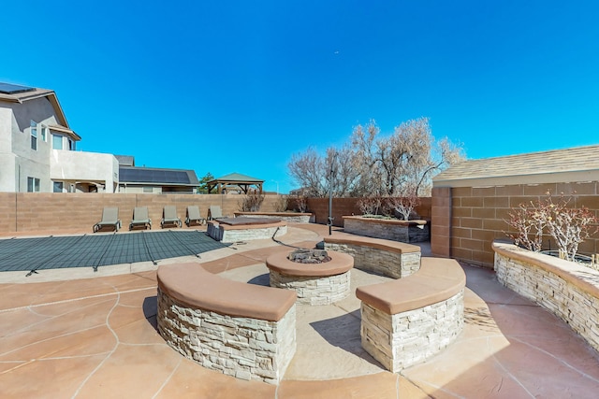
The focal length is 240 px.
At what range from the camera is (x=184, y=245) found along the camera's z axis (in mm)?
8398

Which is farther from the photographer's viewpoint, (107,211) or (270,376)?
(107,211)

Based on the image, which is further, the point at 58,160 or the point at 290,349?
the point at 58,160

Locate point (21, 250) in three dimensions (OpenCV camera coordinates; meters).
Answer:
(-8.39, 1.56, 7.16)

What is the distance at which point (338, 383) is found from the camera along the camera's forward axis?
221 cm

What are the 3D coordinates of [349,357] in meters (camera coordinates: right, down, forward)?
(0.55, 1.74, 2.61)

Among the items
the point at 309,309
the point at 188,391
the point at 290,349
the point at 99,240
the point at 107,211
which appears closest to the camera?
the point at 188,391

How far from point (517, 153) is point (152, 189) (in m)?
25.9

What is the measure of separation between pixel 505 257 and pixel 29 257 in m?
11.6

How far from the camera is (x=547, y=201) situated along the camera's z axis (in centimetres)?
496

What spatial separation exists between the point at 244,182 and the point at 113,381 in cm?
1567

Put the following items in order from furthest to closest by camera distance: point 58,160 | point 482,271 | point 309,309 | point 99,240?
point 58,160
point 99,240
point 482,271
point 309,309

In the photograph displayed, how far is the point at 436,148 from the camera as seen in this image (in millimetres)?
16406

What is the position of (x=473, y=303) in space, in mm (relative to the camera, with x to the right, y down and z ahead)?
(2795, 1673, 3814)

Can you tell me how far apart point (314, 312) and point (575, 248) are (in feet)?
15.1

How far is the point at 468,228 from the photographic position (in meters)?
6.14

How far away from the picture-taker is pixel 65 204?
1112cm

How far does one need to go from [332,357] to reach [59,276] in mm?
6221

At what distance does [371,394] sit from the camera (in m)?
2.07

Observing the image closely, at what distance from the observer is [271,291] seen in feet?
8.62

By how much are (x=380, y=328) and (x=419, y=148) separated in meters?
15.2

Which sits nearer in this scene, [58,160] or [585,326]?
[585,326]

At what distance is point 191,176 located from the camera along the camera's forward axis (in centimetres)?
2645
